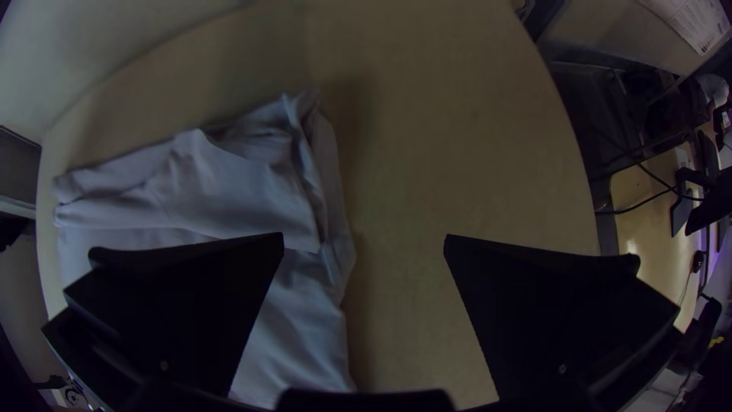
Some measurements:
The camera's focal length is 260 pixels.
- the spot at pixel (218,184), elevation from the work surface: 1.7 cm
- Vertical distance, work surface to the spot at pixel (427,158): 0.0 cm
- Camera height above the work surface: 23.8 cm
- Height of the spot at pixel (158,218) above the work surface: 1.9 cm
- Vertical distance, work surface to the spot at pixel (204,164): 1.9 cm
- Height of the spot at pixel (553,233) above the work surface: 0.0 cm
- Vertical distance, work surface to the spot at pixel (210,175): 1.7 cm
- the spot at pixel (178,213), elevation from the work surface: 2.1 cm
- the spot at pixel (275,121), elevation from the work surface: 1.8 cm
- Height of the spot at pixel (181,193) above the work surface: 1.8 cm
